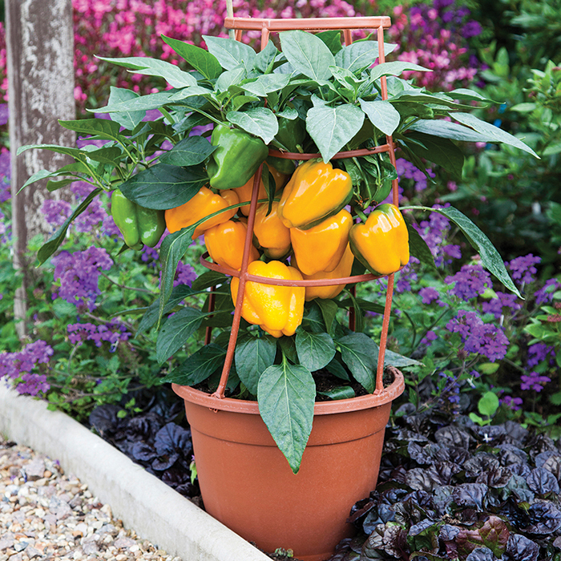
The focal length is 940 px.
Operator: does the green leaf at <288, 408> sit further than 22 inches away from the lens
Write 1 for yes and 0 for no.
Robot: 1
Operator: Where along the depth axis is point <422, 338>, counting from the camera?
Robot: 61.7 inches.
Operator: How far do you reckon the green bell pepper at <234, 157> is from the yellow bell pepper at <272, 299>?
Robot: 7.3 inches.
Operator: What distance is the pepper plant from the camera at?
Robot: 43.8 inches.
Operator: Along the viewing direction, how far away is the green bell pepper at <234, 157>?
Robot: 43.2 inches.
